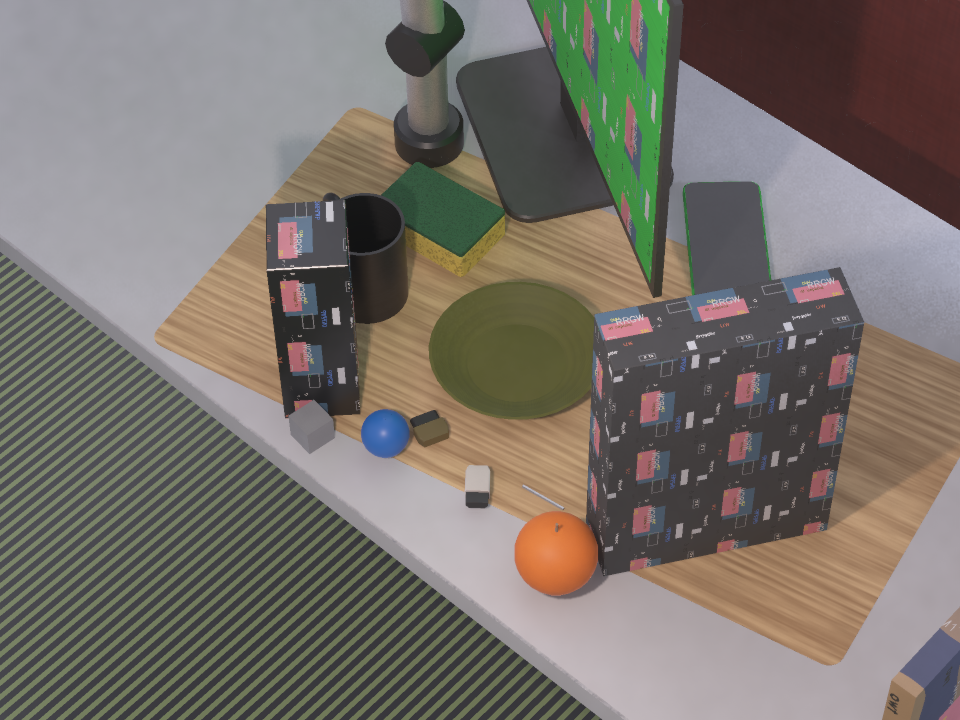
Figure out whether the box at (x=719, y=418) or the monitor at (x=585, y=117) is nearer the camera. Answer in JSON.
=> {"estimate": "box"}
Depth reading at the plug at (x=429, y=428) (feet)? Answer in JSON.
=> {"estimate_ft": 6.9}
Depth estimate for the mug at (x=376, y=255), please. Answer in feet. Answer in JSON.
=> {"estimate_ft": 7.0}
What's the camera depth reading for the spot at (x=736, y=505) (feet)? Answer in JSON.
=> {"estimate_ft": 6.5}
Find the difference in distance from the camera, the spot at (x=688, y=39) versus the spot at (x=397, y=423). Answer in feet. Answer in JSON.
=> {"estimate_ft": 1.7}
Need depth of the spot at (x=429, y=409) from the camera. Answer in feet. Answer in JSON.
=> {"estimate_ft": 7.0}
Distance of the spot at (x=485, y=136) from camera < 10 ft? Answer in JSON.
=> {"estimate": true}
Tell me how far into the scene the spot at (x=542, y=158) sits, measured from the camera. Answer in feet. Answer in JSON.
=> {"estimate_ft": 7.6}
